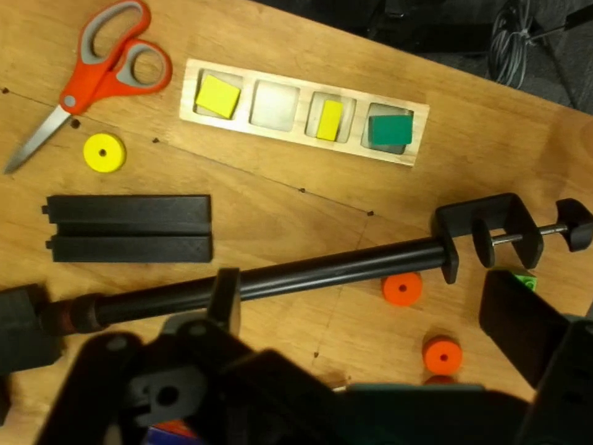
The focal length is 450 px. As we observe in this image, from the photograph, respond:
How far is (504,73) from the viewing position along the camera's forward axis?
74.6cm

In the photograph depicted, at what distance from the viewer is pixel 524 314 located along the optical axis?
137 millimetres

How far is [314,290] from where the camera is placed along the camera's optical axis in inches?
17.50

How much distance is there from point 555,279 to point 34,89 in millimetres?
516

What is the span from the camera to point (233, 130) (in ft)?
1.36

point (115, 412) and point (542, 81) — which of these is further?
point (542, 81)

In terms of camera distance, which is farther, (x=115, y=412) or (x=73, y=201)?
(x=73, y=201)

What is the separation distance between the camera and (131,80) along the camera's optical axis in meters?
0.40

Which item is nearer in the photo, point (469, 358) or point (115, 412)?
point (115, 412)

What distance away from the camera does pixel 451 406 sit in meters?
0.09

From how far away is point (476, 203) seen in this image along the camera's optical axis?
0.39 m

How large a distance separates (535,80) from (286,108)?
3.680ft

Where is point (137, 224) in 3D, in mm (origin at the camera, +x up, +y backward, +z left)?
(-1, -427, 152)

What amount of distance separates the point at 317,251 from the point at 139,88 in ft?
0.73

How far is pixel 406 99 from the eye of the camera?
1.333ft

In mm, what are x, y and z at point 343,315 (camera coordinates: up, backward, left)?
(-92, -448, -46)

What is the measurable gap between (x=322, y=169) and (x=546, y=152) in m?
0.20
